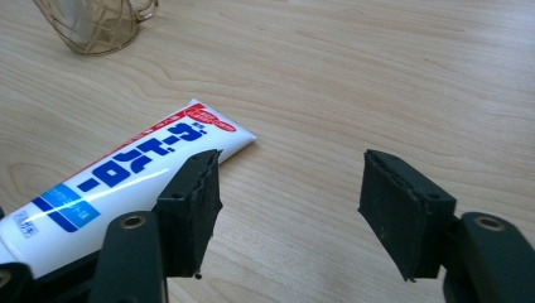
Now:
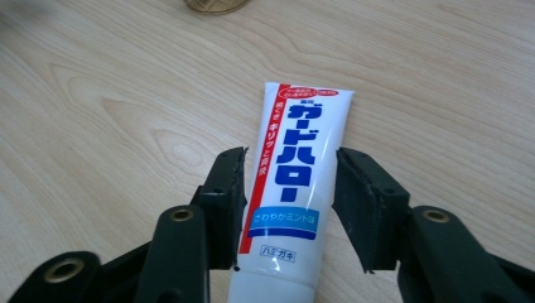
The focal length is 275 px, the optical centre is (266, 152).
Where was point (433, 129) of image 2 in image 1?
[284, 131]
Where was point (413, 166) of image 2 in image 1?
[262, 165]
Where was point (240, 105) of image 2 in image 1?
[105, 131]
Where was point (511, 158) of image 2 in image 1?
[351, 147]
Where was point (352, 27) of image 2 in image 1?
[222, 54]
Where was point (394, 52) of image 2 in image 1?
[256, 71]
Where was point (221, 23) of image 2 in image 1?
[102, 62]
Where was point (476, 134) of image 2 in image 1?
[321, 130]
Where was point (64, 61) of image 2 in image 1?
out of view
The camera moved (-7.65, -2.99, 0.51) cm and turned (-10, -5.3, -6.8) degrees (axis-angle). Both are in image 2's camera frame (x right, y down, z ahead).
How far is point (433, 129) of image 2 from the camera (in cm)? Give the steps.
Same point in image 1: (284, 131)
Lens distortion: small
With the camera's turn undone = (284, 131) rotated by (10, 5.3, 6.8) degrees = (316, 85)
Disparity in x = 316 - 433 = -117 px
Pixels from centre = 316 - 266 = 50 px
Depth = (focal length * move right - pixels from centre * move ahead) / disparity = (275 * (-7.65) - 50 * 0.51) / (-117) = (-2103.75 - 25.5) / (-117) = -2129.25 / (-117) = 18.2 cm
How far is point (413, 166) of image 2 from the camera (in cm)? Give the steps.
Same point in image 1: (262, 165)
Lens distortion: small
With the camera's turn undone = (262, 165) rotated by (10, 5.3, 6.8) degrees = (289, 118)
Disparity in x = 289 - 413 = -124 px
Pixels from centre = 289 - 266 = 23 px
Depth = (focal length * move right - pixels from centre * move ahead) / disparity = (275 * (-7.65) - 23 * 0.51) / (-124) = (-2103.75 - 11.73) / (-124) = -2115.48 / (-124) = 17.1 cm
